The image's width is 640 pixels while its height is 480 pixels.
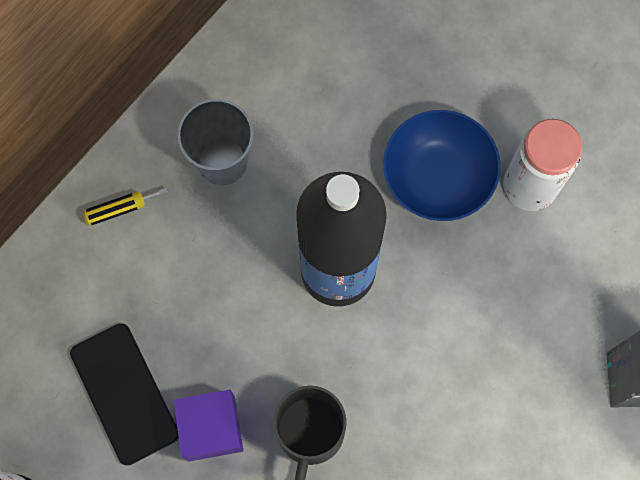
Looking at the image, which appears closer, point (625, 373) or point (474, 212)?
point (625, 373)

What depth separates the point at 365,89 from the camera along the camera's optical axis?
137.6 centimetres

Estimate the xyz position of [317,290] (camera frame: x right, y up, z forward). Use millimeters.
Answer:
(-3, -56, 1255)

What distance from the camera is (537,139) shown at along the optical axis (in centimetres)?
120.4

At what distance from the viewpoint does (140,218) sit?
133.5 centimetres

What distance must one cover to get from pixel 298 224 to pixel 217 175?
0.222 meters

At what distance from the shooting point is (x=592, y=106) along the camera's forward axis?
4.495ft

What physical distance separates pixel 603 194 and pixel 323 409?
0.421 m

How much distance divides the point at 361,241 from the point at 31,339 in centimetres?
45.1

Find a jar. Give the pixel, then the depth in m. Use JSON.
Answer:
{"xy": [542, 164], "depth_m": 1.197}

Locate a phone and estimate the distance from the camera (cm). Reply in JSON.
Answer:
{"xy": [124, 394], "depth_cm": 127.3}

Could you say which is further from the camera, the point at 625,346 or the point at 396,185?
the point at 396,185

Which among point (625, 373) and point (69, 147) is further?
point (69, 147)

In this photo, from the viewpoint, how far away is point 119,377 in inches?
50.30

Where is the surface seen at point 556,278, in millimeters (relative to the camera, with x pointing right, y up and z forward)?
(277, -45, 1315)

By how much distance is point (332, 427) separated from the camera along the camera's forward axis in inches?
49.87

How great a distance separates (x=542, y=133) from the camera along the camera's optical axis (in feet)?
3.956

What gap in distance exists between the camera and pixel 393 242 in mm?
1326

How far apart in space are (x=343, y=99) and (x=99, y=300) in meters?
0.380
